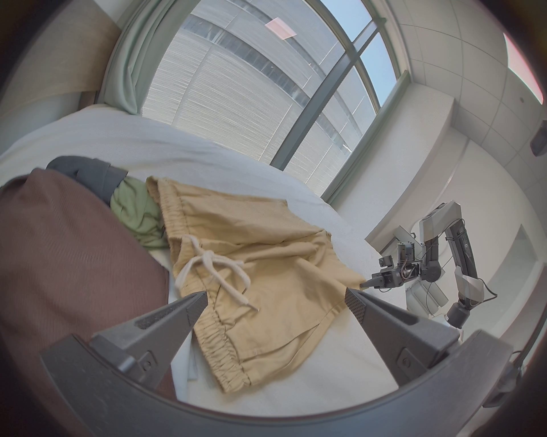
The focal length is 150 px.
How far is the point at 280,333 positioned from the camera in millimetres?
156

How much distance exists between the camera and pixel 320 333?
190 mm

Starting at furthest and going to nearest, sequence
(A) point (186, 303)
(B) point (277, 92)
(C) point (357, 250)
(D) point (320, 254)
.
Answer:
(B) point (277, 92), (C) point (357, 250), (D) point (320, 254), (A) point (186, 303)

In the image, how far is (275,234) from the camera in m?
0.272

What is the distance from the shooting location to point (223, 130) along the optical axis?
1.044 m

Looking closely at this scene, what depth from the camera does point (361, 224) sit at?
1.838 meters

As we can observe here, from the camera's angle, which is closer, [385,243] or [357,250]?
[357,250]

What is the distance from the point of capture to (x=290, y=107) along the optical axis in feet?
3.909

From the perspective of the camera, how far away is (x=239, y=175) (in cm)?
60.2

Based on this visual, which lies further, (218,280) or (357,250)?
(357,250)

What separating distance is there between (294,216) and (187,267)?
1.479ft

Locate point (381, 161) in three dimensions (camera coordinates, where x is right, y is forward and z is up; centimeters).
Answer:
(149.1, 166.4, 78.5)

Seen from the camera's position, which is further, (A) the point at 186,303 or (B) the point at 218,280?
(B) the point at 218,280

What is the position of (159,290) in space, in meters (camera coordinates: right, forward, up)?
(-0.118, 0.120, -0.075)

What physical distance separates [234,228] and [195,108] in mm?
1116

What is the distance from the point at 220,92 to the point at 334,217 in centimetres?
124.5

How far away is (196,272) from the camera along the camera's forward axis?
151 millimetres

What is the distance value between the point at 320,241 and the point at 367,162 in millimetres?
2040

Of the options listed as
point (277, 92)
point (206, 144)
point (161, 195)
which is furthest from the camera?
point (277, 92)

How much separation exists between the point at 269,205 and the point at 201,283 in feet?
1.229

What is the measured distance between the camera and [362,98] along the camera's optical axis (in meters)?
1.357

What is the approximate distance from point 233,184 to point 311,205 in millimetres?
563

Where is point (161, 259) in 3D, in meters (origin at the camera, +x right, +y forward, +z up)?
(-0.147, 0.160, -0.054)
